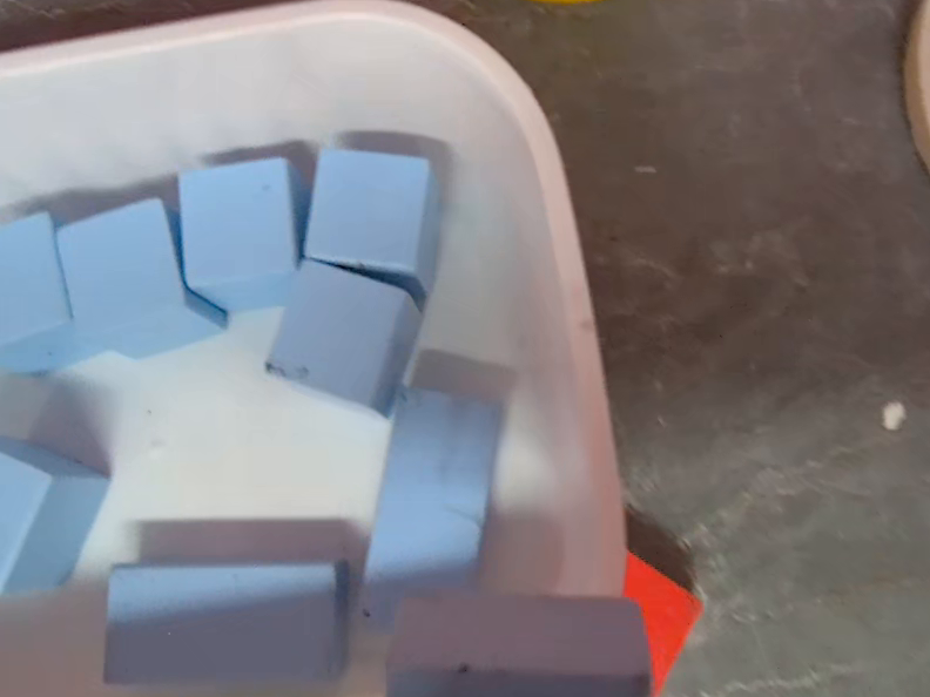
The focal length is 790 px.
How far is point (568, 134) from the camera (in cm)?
24.4
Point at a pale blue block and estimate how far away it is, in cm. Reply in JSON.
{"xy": [207, 623], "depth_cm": 20.5}
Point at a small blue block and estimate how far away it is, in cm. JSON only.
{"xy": [12, 501], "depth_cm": 19.6}
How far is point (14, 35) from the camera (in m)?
0.255
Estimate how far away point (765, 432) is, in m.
0.226
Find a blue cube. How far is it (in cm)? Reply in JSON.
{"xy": [348, 330], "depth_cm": 20.2}
